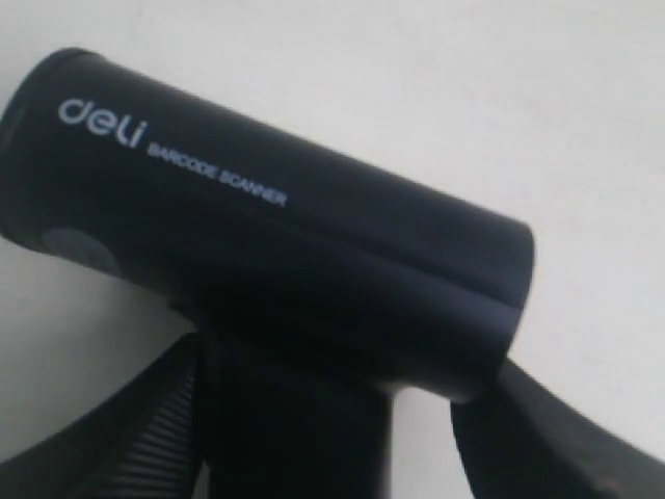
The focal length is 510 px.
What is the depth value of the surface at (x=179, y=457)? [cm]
9.6 cm
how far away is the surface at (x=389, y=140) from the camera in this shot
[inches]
6.7 in
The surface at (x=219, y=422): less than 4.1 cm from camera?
no
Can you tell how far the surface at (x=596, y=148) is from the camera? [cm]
17.4 cm
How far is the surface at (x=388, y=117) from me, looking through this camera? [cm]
17.2 cm
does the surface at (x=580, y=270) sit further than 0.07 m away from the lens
yes
